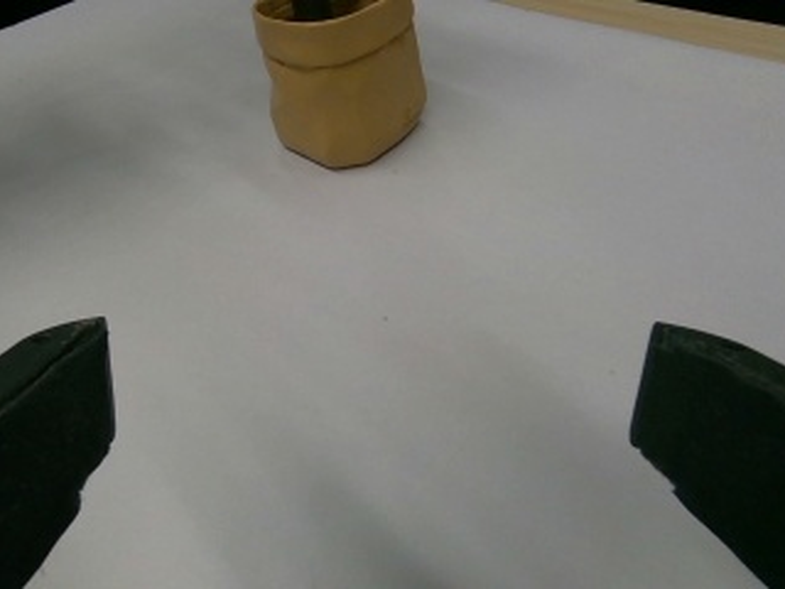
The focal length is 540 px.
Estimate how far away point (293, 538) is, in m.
0.163
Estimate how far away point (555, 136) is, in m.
0.278
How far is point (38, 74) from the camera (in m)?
0.438
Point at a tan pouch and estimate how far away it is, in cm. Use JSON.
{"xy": [339, 84], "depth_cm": 24.7}
